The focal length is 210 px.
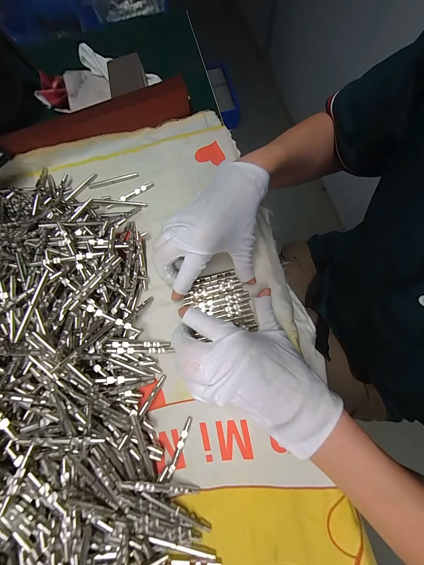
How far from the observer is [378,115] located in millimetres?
193

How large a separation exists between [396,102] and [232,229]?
6.75 inches

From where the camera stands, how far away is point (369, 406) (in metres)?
0.332

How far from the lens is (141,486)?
0.598 feet

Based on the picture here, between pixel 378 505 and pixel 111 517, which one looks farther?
pixel 111 517

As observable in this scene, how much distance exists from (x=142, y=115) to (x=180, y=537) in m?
0.460

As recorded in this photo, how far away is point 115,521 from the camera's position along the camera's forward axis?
0.176 metres

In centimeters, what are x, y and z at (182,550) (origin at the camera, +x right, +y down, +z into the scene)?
(-2.5, 23.2, 18.2)

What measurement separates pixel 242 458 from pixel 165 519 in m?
0.080

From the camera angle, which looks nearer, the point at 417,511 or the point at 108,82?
the point at 417,511

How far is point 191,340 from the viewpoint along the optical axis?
7.23 inches

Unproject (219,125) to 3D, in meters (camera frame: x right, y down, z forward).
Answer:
(0.010, -0.222, 0.298)

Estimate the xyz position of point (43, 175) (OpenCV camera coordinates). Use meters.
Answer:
(-0.231, -0.146, 0.288)

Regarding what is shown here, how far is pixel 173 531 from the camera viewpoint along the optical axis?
0.598 ft

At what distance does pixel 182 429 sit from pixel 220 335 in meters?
0.107

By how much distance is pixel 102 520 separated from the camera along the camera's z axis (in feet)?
0.575

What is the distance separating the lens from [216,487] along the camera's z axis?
195mm

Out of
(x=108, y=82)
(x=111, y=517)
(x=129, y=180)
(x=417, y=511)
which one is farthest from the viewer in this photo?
(x=108, y=82)

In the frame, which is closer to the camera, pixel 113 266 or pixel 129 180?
pixel 113 266

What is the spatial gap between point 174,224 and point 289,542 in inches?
11.84

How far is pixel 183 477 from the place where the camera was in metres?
0.198

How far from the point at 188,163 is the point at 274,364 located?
0.269 m

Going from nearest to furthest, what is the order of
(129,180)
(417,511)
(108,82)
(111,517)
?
(417,511) < (111,517) < (129,180) < (108,82)
